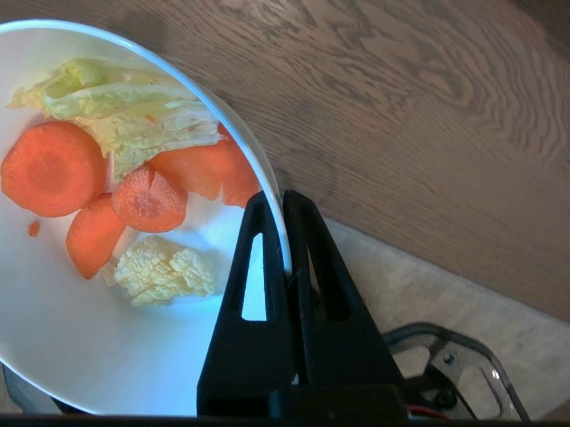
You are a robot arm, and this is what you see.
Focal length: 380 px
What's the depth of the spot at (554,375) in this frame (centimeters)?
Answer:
106.4 centimeters
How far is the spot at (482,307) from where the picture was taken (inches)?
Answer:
35.4 inches
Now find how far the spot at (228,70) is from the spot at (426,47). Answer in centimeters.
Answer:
29.8 centimeters
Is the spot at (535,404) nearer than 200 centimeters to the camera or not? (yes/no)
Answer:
yes
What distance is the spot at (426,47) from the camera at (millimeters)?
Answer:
590 millimeters
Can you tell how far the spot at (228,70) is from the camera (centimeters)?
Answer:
56.4 centimeters
